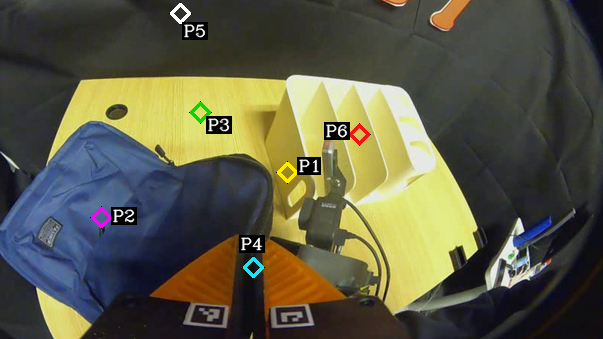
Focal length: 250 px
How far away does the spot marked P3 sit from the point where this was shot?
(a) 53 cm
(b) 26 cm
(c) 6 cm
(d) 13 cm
(a)
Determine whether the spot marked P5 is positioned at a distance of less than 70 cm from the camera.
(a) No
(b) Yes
(b)
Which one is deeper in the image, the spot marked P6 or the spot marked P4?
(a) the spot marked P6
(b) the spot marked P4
(a)
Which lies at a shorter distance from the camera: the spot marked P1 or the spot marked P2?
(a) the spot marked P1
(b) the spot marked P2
(b)
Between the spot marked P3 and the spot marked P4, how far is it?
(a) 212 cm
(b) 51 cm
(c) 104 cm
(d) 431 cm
(b)
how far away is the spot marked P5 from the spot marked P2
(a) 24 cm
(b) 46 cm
(b)
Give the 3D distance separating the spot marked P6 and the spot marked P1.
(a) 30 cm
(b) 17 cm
(b)
